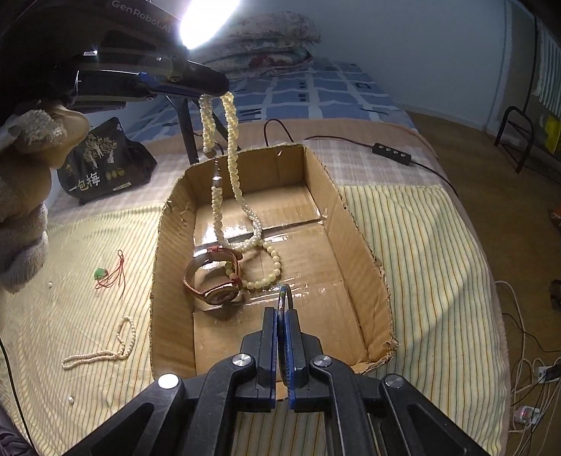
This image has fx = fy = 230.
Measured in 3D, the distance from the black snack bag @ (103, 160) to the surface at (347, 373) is 49.8 centimetres.
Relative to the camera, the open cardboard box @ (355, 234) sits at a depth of 19.2 centimetres.
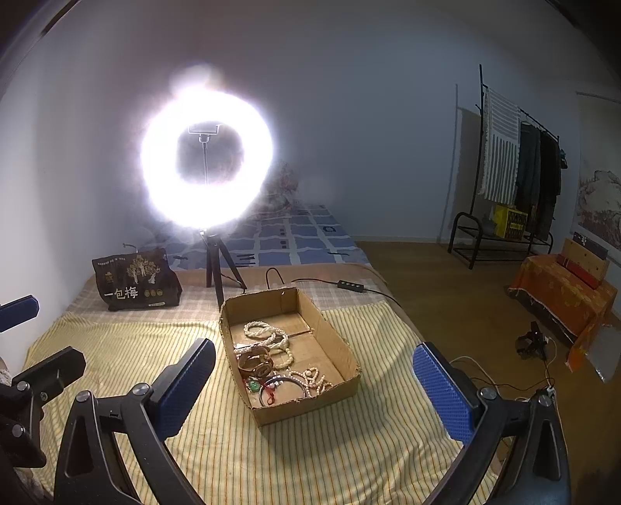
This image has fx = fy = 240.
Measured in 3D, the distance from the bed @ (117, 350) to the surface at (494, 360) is 129.3 centimetres.
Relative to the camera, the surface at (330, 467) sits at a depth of 22.9 centimetres.
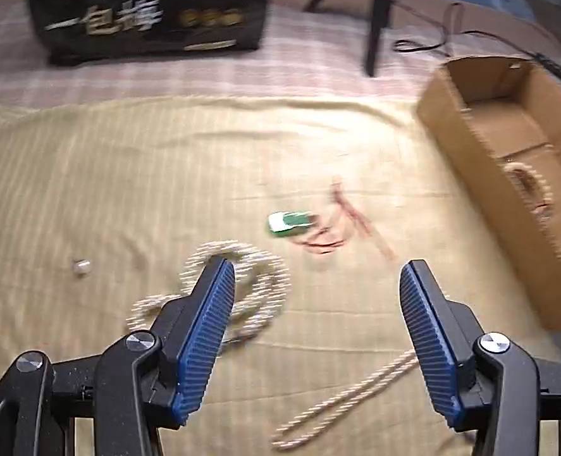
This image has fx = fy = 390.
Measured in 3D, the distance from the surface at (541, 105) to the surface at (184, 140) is 38.8 centimetres.
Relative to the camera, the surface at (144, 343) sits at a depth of 8.1 centimetres.
